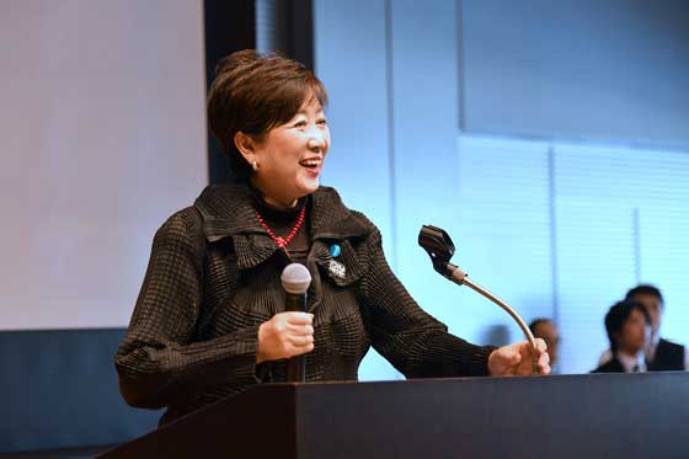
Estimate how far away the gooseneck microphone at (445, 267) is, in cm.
421.1
